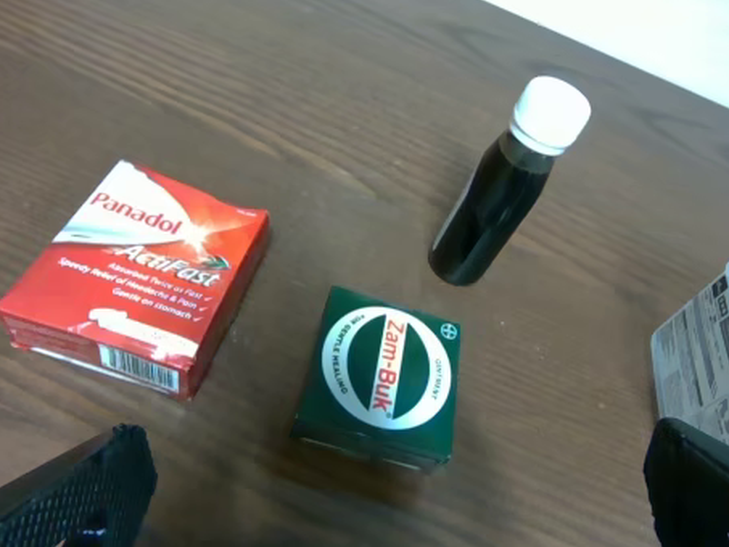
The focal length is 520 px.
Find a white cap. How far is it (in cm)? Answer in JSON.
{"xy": [552, 108], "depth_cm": 21.8}
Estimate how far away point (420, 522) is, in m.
0.207
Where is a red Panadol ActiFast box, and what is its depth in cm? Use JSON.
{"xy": [119, 304], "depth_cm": 19.4}
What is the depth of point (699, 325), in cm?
26.0
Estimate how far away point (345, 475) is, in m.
0.209
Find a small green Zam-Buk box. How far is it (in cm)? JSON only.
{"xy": [377, 403], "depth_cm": 20.6}
